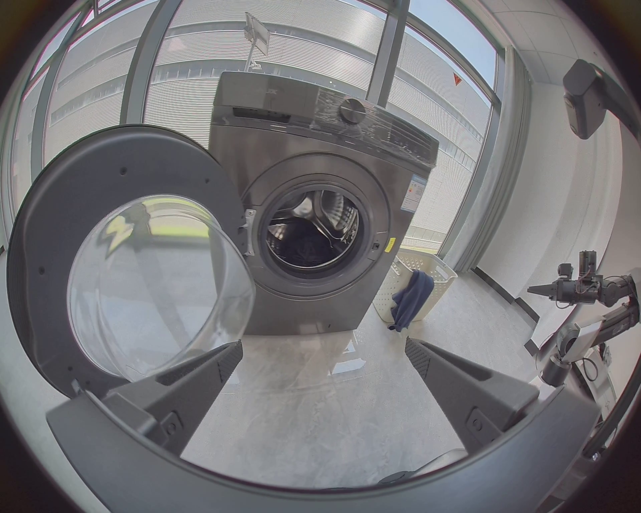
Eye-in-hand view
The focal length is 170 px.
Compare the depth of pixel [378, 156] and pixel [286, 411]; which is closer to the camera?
Pixel [378, 156]
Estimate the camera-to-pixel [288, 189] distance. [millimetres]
386mm
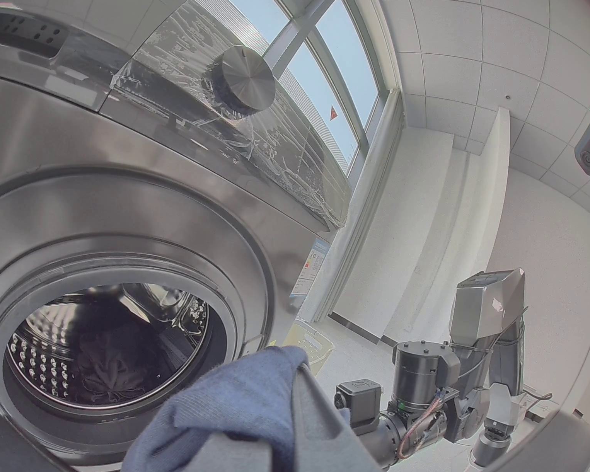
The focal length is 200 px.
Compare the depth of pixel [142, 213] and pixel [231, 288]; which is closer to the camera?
Pixel [142, 213]
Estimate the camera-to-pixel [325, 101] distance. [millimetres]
1448mm
